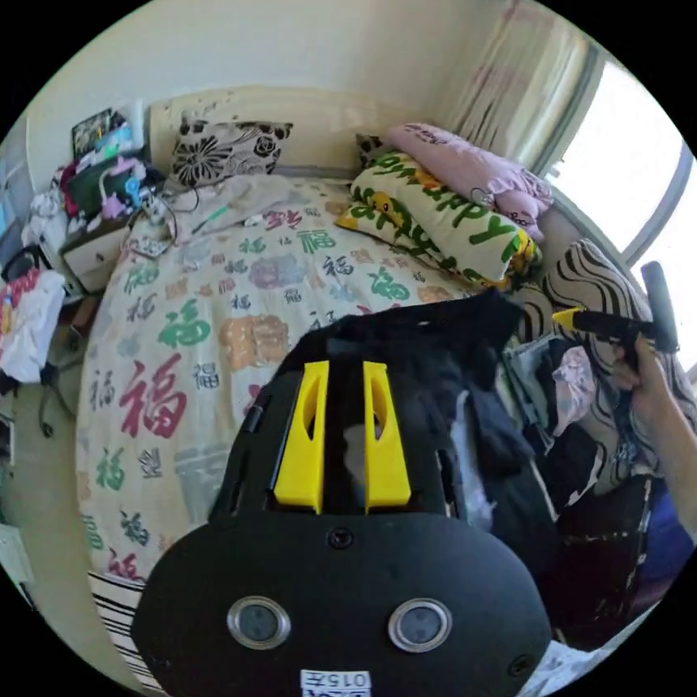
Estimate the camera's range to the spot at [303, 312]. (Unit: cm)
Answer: Somewhere near 58.1 cm.
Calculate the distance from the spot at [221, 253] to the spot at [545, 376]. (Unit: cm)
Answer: Around 112.0 cm.
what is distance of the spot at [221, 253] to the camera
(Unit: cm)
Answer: 65.8 cm from the camera.
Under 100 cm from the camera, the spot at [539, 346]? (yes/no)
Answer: yes
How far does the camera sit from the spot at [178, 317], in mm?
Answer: The depth is 498 mm.
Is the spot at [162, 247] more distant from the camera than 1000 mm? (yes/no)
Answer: no
